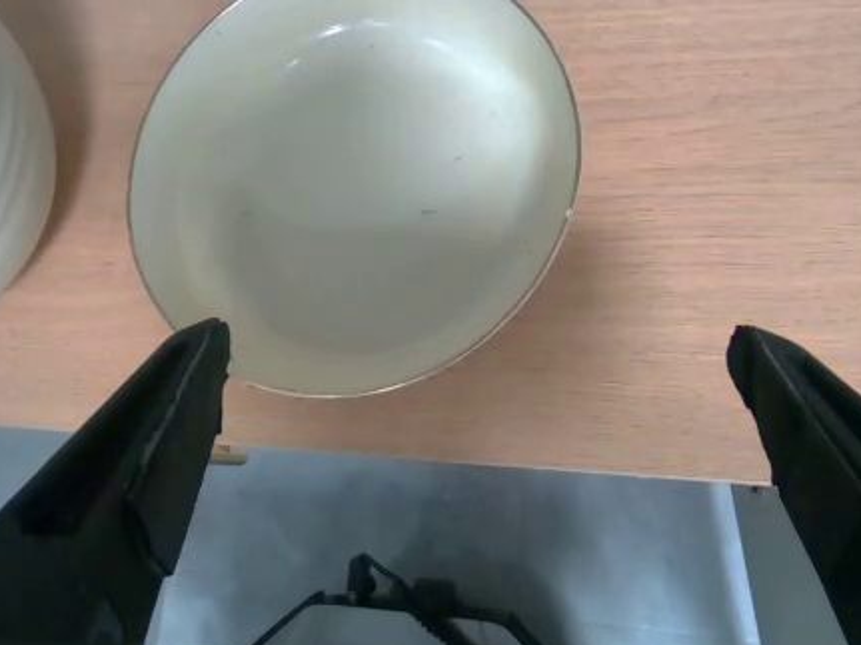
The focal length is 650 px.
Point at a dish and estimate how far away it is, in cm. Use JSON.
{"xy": [358, 190], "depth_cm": 23.4}
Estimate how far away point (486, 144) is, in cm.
22.6
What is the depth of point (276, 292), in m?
0.228
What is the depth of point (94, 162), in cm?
26.1
